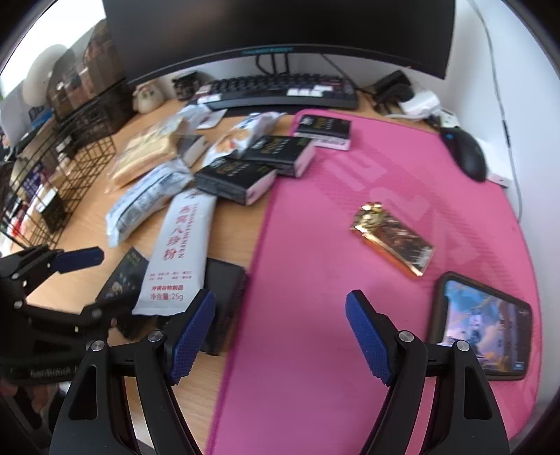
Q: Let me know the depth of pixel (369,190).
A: 19.2 cm
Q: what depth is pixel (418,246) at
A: 14.1 cm
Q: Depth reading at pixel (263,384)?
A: 11.3 cm
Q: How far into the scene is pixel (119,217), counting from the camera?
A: 17.1 cm
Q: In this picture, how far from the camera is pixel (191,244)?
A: 14.8 cm
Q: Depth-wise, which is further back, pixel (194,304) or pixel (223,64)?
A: pixel (223,64)
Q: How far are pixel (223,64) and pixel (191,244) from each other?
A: 45.1 cm
